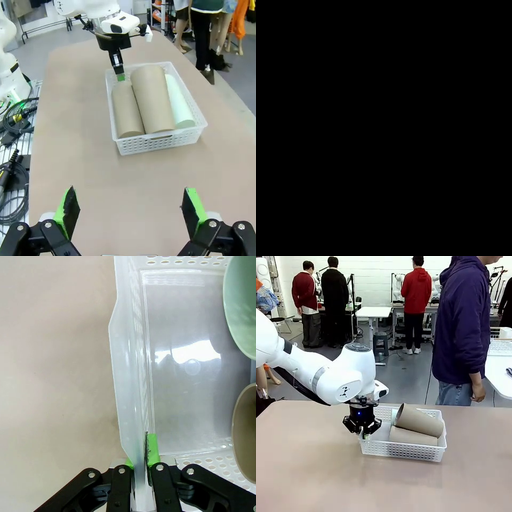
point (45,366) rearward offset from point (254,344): 6.0 cm.
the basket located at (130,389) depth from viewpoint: 10.0 cm.
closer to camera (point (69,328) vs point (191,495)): Point (191,495).
